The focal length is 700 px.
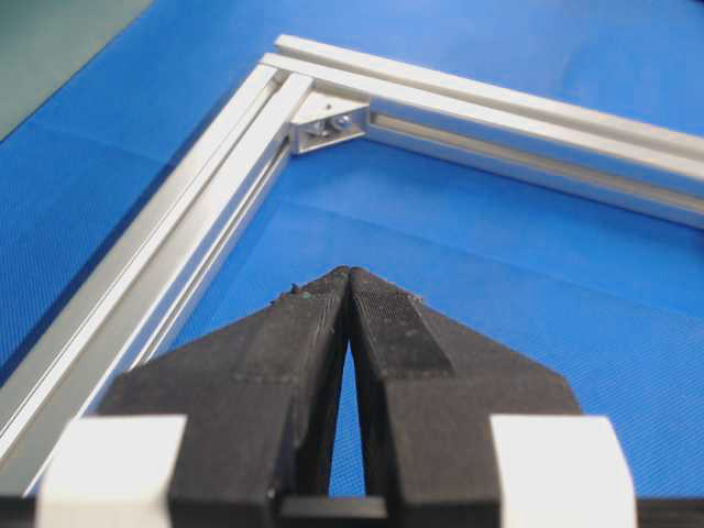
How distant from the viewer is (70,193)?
31.0 cm

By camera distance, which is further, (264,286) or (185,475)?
(264,286)

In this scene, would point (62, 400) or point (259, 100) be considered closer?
point (62, 400)

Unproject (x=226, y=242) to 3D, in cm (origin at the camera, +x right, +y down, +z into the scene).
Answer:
(-4.6, -0.7, 28.5)

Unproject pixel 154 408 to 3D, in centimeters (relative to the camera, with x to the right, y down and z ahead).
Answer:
(-2.0, 1.6, 7.4)

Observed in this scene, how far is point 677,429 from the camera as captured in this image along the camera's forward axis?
24.8 centimetres

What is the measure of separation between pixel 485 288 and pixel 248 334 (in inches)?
7.87

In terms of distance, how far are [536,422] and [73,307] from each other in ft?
0.652

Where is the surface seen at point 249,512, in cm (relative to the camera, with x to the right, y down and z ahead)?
(-0.8, 2.3, 6.3)

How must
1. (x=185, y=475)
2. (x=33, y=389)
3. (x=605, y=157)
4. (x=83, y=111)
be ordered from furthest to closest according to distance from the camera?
(x=83, y=111), (x=605, y=157), (x=33, y=389), (x=185, y=475)

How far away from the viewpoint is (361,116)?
0.327 m

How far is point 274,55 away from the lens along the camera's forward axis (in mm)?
339

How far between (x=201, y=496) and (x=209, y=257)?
22.1 centimetres

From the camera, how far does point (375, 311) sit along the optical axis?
4.51 inches

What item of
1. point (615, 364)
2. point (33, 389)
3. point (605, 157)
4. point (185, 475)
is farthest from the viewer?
point (605, 157)

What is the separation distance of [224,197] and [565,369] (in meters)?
0.147

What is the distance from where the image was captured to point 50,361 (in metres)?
0.219

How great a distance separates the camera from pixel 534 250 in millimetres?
301

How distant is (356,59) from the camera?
1.091 feet

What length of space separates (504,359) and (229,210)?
8.17 inches

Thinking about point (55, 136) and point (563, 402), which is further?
point (55, 136)

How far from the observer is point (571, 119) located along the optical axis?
31.3 centimetres

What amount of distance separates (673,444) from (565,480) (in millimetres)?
209
